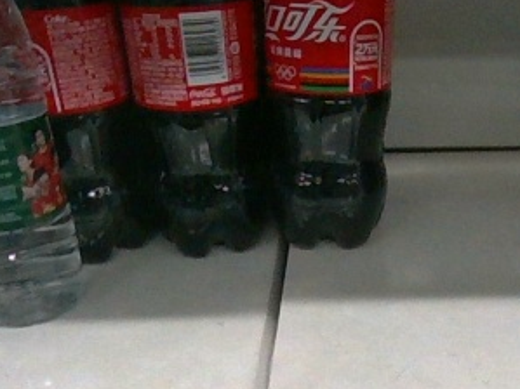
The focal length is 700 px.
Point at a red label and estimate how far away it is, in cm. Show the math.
Location: (327, 37)
Opposite edges: (264, 40), (389, 42)
Size in pixels = sqrt((389 - 264)^2 + (42 - 40)^2) = 125 px
Actual size ≈ 7.4 cm
Distance from the camera = focal length * actual size / size in pixels = 700 * 7.4 / 125 = 41.4 cm
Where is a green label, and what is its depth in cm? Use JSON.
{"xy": [4, 181], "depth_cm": 35.2}
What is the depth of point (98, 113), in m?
0.418
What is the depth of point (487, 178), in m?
0.565
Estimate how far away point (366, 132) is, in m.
0.438
